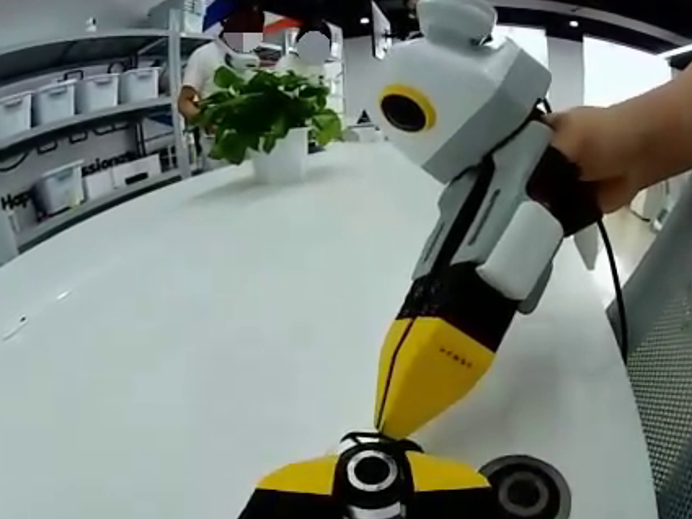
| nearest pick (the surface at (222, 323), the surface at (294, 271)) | the surface at (222, 323) |
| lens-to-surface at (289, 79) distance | 30 inches |
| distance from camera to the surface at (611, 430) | 5 inches |
